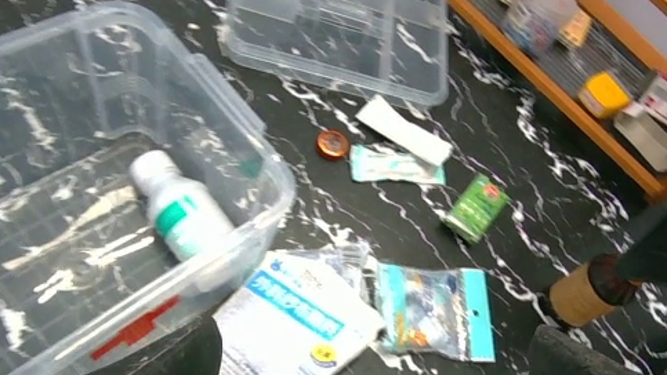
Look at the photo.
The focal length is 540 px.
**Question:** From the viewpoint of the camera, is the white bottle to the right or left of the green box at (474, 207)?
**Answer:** left

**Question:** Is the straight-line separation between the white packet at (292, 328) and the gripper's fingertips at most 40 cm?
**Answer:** Yes

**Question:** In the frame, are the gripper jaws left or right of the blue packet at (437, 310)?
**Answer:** left

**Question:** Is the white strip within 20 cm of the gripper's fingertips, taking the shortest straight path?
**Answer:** No

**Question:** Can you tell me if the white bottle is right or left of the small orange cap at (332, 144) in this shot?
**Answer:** left

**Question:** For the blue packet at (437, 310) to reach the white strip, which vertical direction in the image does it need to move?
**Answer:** up

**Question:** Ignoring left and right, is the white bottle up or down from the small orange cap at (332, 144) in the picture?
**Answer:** down

